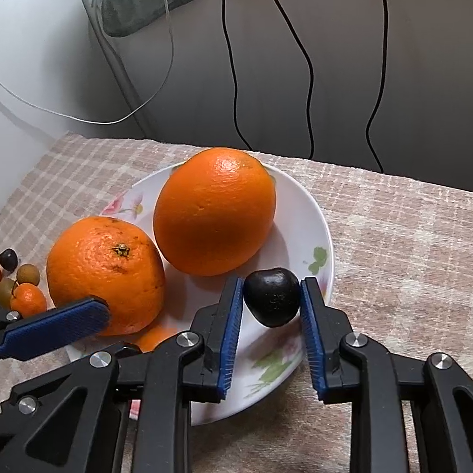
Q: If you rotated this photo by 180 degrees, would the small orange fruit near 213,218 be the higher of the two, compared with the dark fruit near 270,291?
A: no
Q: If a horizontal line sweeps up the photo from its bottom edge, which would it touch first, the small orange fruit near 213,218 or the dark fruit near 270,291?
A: the dark fruit
